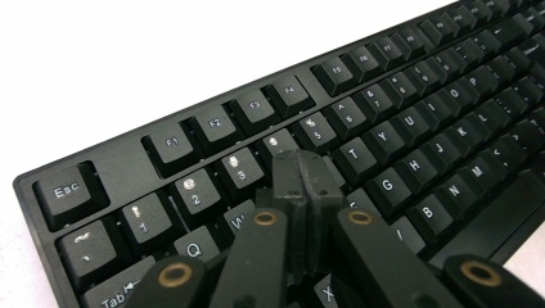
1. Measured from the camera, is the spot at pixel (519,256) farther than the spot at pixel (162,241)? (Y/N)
Y.
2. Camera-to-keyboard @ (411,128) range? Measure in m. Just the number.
0.134
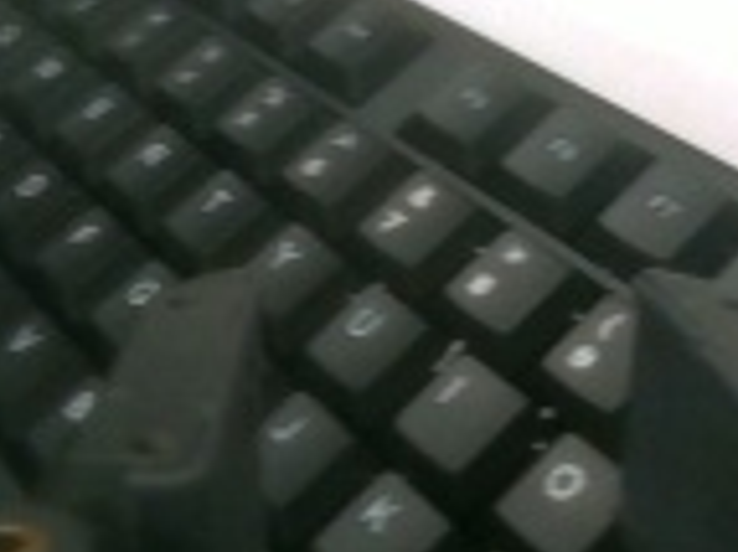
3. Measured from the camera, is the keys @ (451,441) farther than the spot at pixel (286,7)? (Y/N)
N.
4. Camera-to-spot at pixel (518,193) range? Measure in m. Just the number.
0.170
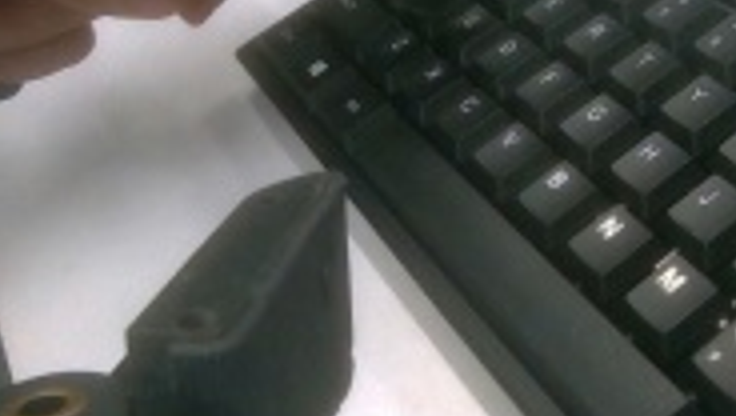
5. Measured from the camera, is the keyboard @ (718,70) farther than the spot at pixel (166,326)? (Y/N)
Y.
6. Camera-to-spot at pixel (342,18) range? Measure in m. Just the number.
0.266
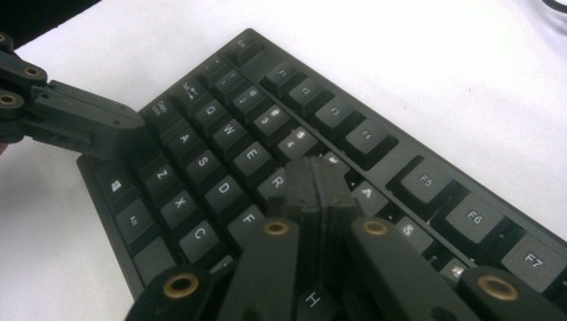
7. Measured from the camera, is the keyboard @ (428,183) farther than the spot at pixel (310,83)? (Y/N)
N.
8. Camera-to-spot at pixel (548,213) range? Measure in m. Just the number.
0.113
